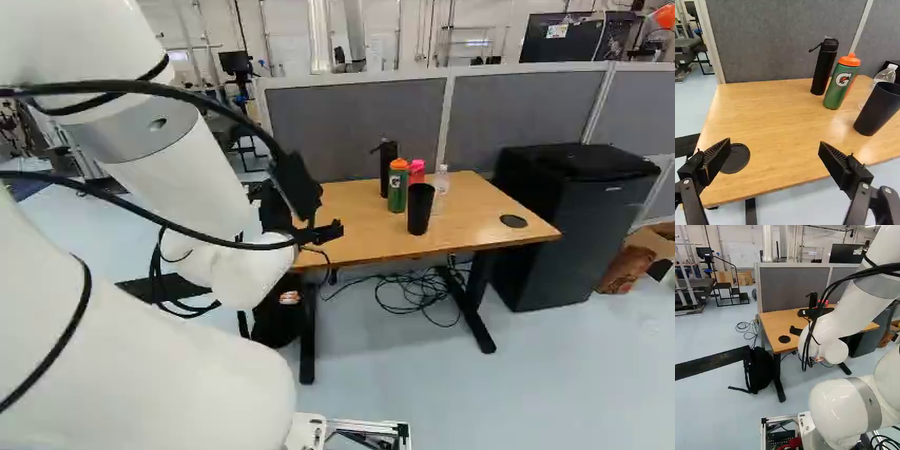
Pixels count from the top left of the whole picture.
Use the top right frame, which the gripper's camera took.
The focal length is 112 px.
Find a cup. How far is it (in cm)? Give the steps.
Location: (880, 110)
Edges: (868, 97), (890, 117)
Span in the image = sqrt((890 - 868)**2 + (117 - 97)**2) = 30 px
True span ~ 8.7 cm
Depth = focal length * true span / span in the image = 112 * 8.7 / 30 = 32.5 cm
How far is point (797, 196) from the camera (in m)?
0.83
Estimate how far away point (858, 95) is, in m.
0.62
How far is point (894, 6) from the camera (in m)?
0.63
